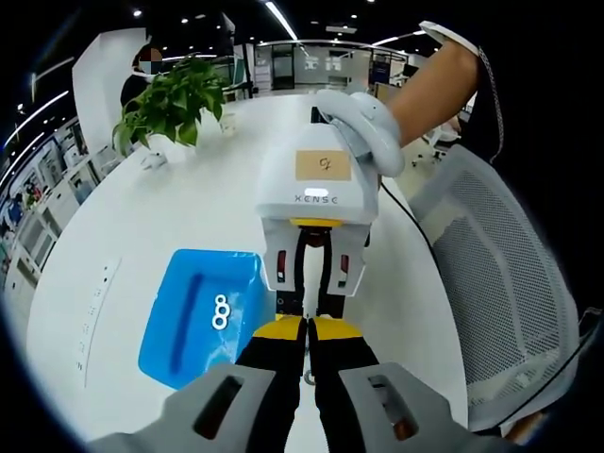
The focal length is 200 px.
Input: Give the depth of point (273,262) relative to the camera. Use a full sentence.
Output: Relative to the camera, point (273,262) sits at a depth of 15.8 cm.
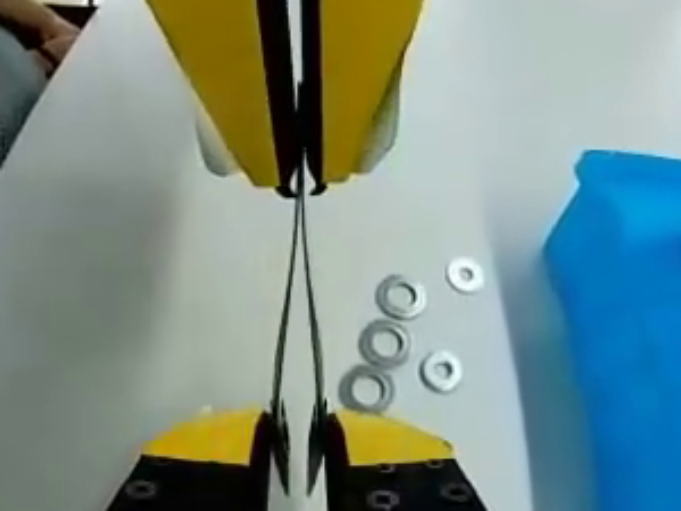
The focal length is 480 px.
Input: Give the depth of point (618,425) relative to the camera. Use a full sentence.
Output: Relative to the camera, point (618,425) sits at a depth of 14.3 cm.
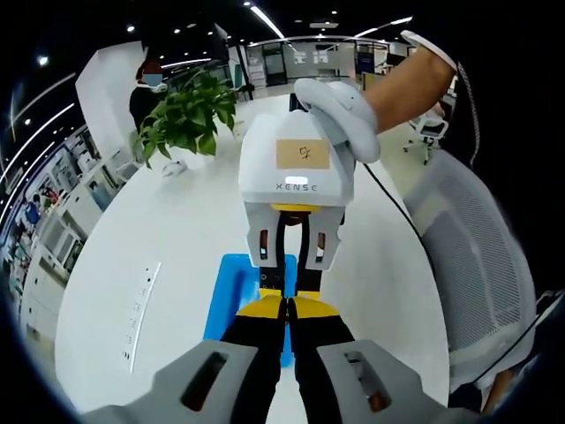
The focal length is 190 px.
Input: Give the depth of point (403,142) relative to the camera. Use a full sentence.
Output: Relative to the camera, point (403,142) sits at a depth of 204.5 cm.
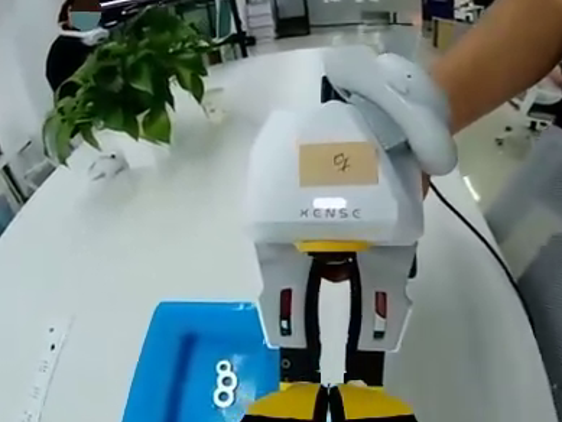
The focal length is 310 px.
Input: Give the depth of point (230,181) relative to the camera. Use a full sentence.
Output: Relative to the camera, point (230,181) sits at a depth of 51.9 cm.
